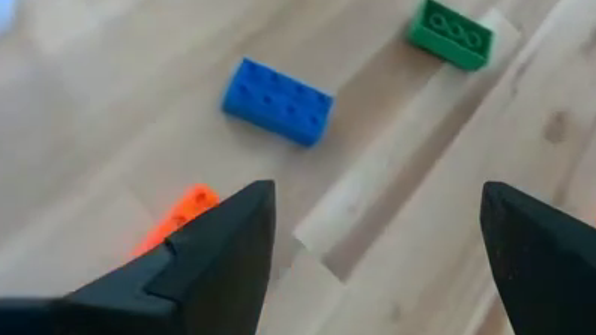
1. Quick one: tapping the blue block at column 273, row 101 to move it nearer the green block at column 445, row 33. right or left side, as seen in the image?
left
2. Which has less clearance from the photo's top edge, the green block at column 445, row 33 or the blue block at column 273, row 101?
the green block
3. If a marble started at the green block at column 445, row 33 and rolled straight toward the left edge of the photo, would it cross the photo's centre line?
yes
